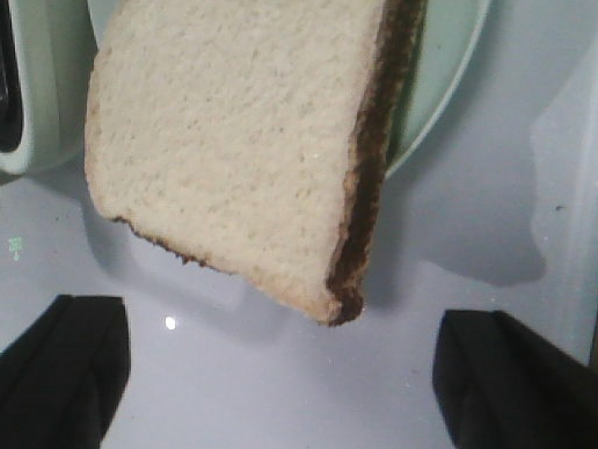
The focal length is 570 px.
Q: Quick one: depth of pixel x=227, y=178? I need it in inches. Reply in plain English.
A: 7.4 inches or so.
Q: Quick one: depth of pixel x=282, y=139? I need it in inches. Reply in plain English.
A: About 6.8 inches from the camera.
Q: For this image, determine the depth of pixel x=321, y=131. I need it in inches. Reply in plain English.
A: Approximately 6.4 inches.
Q: Relative to pixel x=190, y=53, how far back does pixel x=315, y=433 sit? I need it in inches. Reply in plain English.
A: It's 1.7 inches farther away.
Q: distance camera pixel x=15, y=363
I need it in inches. Reply in plain English.
A: Its depth is about 3.3 inches.
Q: How far back from the lens is pixel x=298, y=447? I need it in inches. Reply in plain English.
A: Estimated at 10.1 inches.
